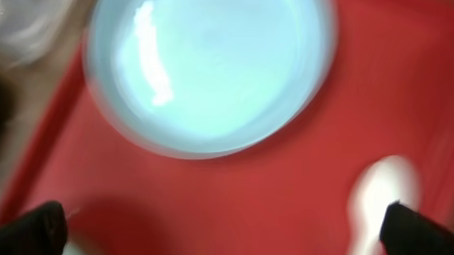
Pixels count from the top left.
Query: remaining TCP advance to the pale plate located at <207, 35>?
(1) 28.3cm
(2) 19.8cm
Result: 2
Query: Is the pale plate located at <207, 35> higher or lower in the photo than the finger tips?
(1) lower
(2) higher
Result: 2
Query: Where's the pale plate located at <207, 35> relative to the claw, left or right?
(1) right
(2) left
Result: 2
